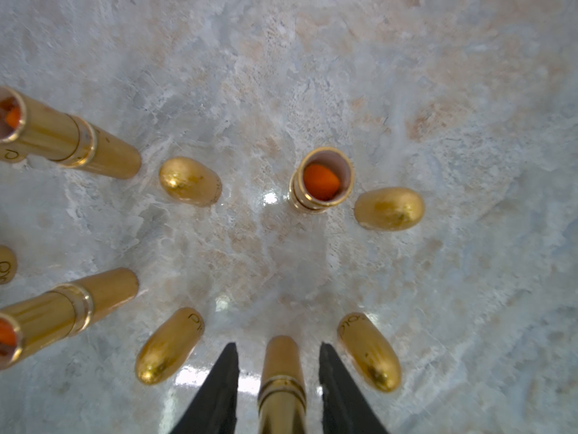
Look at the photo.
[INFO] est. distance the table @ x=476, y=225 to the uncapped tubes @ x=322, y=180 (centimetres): 11.1
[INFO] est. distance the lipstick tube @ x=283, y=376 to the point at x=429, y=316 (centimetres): 8.8
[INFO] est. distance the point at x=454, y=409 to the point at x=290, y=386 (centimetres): 10.7
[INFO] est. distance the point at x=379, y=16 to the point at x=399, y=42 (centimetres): 1.7
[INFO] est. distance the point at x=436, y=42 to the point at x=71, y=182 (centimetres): 21.0
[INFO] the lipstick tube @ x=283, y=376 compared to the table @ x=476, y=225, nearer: lipstick tube
